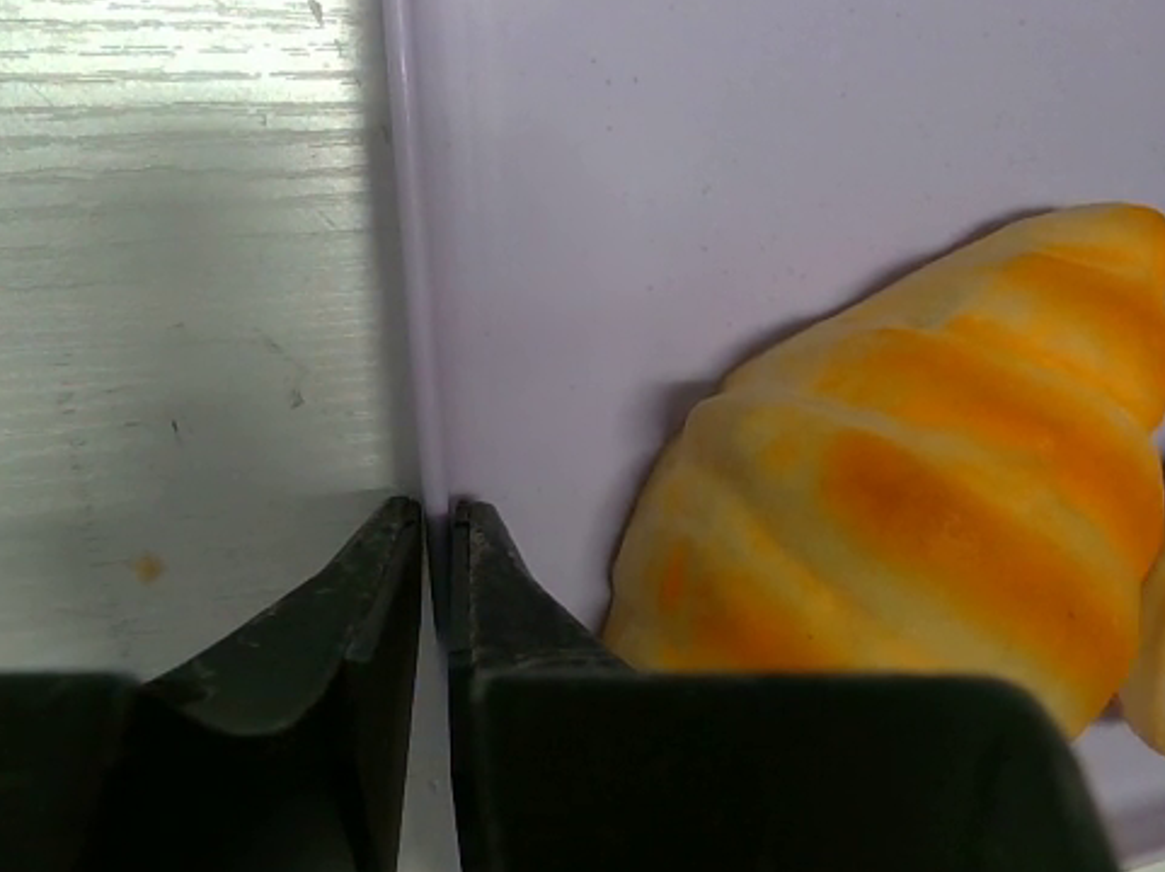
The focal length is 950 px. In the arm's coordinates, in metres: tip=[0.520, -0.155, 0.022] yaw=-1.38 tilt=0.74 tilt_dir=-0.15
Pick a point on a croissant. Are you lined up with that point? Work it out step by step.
Croissant: pixel (916, 490)
Spot straight below the gripper: (435, 521)
Gap right in the image: about 0.050 m
Gap up in the image: about 0.014 m
Image right, in the arm's axes = (cos(yaw), sin(yaw)) = (cos(-1.38), sin(-1.38)) = (0.190, -0.982)
Image up, in the arm's axes = (-sin(yaw), cos(yaw)) = (0.982, 0.190)
Move = gap right * image right + gap up * image up = 0.050 * (0.190, -0.982) + 0.014 * (0.982, 0.190) = (0.023, -0.046) m
Goal = tip + move = (0.520, -0.155) + (0.023, -0.046) = (0.543, -0.201) m
Length of the move = sqrt(0.023^2 + (-0.046)^2) = 0.051 m
Lined up (within 0.02 m)? 0.051 >= 0.02, so no
